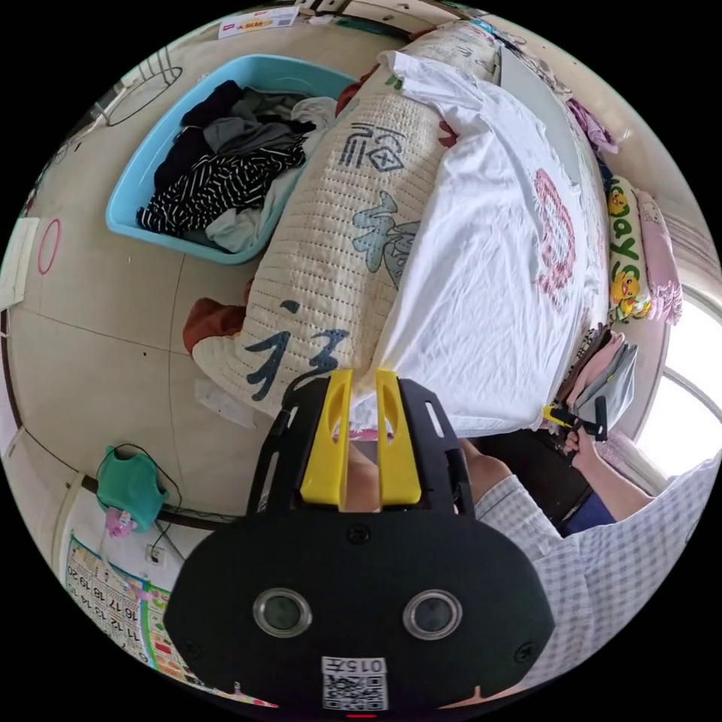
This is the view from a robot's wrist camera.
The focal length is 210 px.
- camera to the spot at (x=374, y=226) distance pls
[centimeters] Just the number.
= 17.5
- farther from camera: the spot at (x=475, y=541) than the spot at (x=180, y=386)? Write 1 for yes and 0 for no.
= 0
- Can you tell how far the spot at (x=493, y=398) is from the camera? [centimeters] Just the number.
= 33.3
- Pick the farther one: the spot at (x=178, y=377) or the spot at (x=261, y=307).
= spot at (x=178, y=377)
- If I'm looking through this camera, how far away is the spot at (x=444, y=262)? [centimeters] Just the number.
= 19.7
